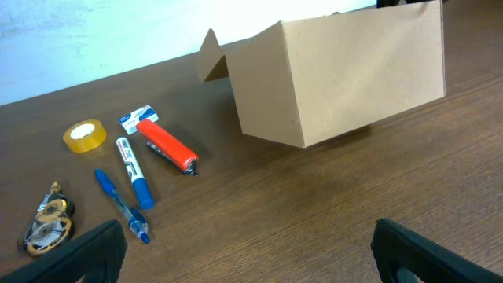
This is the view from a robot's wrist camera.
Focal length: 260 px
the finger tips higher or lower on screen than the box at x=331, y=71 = lower
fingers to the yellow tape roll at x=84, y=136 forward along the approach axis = 10.3 inches
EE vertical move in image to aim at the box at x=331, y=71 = up
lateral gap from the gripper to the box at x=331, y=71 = 2.7 inches right
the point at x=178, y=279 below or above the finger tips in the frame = below
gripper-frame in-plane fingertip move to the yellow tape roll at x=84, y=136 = 9.6 inches left / 3.2 inches down
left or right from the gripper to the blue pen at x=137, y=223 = left
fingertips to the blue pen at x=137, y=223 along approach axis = 5.0 inches
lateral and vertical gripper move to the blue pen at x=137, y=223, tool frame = 4.6 inches left / 4.6 inches down
